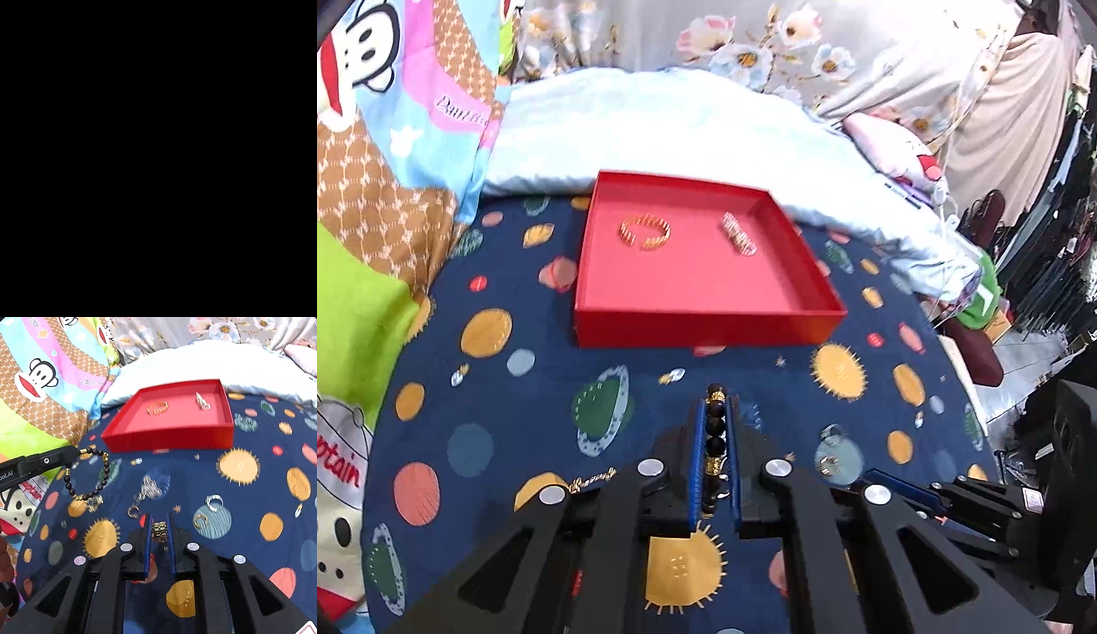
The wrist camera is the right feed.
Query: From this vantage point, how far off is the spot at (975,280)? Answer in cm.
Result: 71.9 cm
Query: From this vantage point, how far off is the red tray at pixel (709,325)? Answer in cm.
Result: 26.0 cm
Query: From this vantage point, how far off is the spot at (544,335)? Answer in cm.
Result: 25.1 cm
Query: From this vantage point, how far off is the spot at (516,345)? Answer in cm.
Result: 23.7 cm
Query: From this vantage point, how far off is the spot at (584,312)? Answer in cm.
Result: 22.0 cm
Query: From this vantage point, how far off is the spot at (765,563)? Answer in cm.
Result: 17.3 cm
